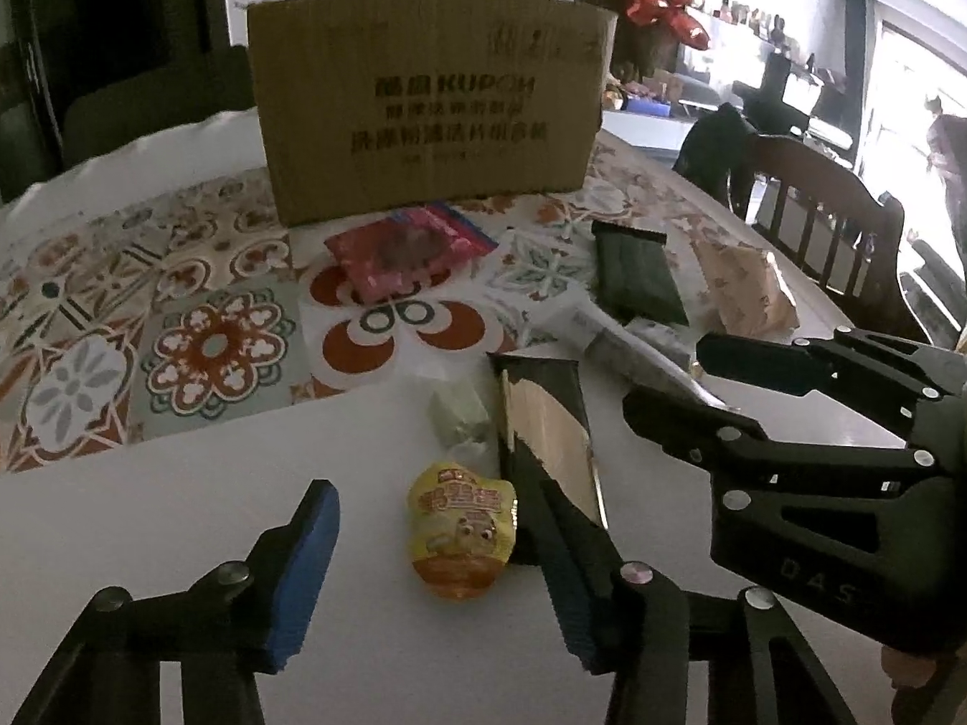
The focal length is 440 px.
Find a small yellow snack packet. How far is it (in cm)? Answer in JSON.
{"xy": [464, 518], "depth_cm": 12.5}
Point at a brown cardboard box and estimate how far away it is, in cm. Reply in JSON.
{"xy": [420, 95], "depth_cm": 22.1}
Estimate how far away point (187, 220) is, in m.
0.286
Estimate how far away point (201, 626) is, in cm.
5.9
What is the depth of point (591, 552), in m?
0.078
